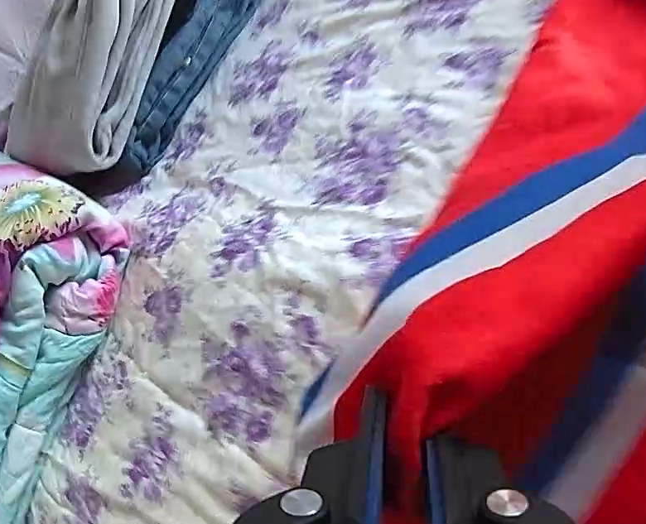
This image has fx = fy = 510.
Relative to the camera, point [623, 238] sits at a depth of 134 mm.
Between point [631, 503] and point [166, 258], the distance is 322 mm.
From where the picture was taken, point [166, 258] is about 358 mm away.
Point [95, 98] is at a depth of 391 mm.
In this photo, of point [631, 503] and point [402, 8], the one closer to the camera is point [631, 503].
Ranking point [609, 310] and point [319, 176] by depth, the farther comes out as point [319, 176].
